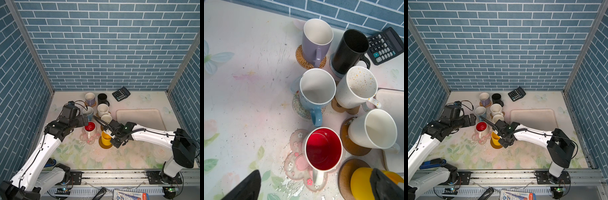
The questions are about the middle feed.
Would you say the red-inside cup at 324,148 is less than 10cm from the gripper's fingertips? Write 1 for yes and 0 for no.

0

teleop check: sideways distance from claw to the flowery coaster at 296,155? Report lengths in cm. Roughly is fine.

5cm left, approximately.

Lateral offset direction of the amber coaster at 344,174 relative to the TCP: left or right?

Right.

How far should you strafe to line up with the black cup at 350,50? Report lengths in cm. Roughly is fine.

10cm right to line up with the black cup at 350,50.

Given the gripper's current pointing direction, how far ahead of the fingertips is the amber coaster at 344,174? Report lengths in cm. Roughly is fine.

14cm more.

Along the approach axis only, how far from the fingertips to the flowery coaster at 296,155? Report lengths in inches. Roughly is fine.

About 6in along the axis.

